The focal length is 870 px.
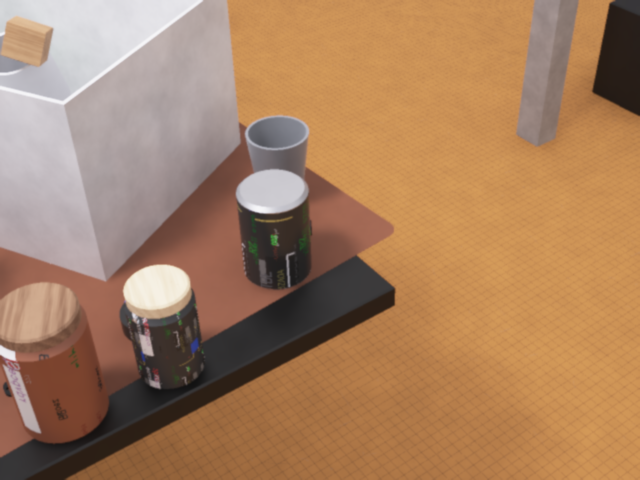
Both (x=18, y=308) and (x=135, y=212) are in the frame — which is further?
(x=135, y=212)

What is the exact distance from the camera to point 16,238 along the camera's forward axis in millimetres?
973

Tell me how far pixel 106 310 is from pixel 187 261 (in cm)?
10.8

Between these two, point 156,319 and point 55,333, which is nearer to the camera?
point 55,333

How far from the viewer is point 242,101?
243.7cm

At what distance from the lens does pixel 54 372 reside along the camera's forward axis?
0.719 m

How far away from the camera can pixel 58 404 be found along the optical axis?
74.1 centimetres

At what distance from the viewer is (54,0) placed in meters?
1.144

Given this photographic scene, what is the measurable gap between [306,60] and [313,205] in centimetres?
165.0

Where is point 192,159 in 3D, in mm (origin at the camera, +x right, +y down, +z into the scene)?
(-154, -97, 1051)

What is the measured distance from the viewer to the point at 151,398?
2.679ft

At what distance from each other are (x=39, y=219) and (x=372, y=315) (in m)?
0.371

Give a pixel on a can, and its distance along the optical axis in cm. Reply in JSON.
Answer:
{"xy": [274, 228], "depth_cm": 87.2}

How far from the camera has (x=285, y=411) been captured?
1.572m

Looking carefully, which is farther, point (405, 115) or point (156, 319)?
point (405, 115)

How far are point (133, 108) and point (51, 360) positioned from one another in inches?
12.25

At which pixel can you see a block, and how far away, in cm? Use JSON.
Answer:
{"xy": [27, 41], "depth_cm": 98.2}

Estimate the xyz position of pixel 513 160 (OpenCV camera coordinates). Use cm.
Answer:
(48.4, -19.9, 217.8)

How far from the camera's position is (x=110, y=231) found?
3.052ft
